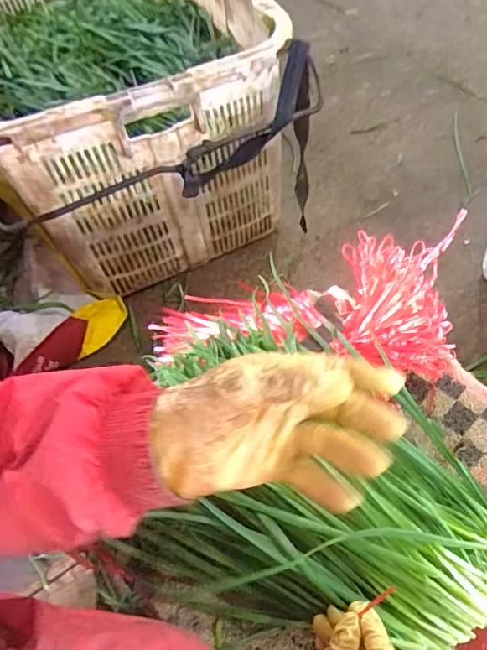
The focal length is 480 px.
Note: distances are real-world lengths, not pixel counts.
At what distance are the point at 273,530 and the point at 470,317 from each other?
675 millimetres

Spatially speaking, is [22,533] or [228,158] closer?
[22,533]

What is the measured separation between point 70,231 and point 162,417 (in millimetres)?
655

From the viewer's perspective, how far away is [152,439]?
255 mm

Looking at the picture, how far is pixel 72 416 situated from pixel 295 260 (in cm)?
82.5

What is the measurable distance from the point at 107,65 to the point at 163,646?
94.4 centimetres

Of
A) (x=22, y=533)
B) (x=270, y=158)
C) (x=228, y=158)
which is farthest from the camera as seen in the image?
(x=270, y=158)

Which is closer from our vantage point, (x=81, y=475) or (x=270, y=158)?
(x=81, y=475)

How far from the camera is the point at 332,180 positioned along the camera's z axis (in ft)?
3.73

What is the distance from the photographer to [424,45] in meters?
1.38

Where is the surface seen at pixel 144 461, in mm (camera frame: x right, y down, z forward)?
(-49, 75, 252)

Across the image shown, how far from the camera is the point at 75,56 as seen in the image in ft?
3.28

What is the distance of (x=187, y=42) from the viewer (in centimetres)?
98.5

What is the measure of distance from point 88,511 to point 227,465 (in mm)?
75

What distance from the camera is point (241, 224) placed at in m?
1.00

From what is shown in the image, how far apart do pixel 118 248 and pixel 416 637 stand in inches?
30.17

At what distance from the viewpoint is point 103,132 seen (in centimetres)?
75.4

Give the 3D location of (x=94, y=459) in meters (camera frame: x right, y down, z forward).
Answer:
(-0.076, 0.076, 0.263)

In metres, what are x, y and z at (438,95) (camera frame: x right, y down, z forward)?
(0.495, -0.536, 1.264)

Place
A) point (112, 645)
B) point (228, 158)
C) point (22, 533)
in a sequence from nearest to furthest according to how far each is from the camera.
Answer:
point (112, 645) < point (22, 533) < point (228, 158)

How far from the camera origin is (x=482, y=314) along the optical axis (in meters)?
0.88

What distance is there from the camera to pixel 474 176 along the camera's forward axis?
1.11 metres
